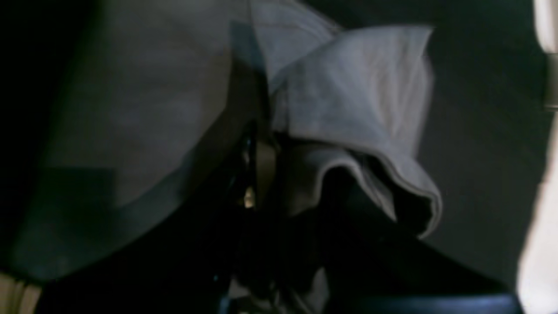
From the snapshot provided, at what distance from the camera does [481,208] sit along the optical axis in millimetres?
322

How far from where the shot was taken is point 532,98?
1.161 feet

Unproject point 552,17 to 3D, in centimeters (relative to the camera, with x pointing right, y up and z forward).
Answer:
(42.3, 21.6, 35.8)

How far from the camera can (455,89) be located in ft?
0.88

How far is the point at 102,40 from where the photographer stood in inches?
4.64

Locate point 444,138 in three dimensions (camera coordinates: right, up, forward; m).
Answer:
(0.183, 0.022, 0.266)

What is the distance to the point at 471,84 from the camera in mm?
280

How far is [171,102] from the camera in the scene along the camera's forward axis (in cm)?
13.3

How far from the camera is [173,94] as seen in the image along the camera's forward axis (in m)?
0.13

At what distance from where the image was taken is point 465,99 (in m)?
0.28

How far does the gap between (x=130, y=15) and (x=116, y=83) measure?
36 mm

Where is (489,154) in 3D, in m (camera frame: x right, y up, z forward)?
(0.279, 0.004, 0.315)

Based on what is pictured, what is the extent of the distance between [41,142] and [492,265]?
1.728 ft

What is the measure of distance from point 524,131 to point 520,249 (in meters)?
0.20

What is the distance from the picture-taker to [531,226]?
0.40 m

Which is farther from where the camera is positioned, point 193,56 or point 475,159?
point 475,159

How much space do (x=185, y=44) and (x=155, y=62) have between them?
19mm

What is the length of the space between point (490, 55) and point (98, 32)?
15.62 inches

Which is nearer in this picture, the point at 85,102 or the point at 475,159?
the point at 85,102

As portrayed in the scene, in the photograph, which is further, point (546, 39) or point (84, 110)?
point (546, 39)

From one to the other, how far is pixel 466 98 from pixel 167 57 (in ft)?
1.05
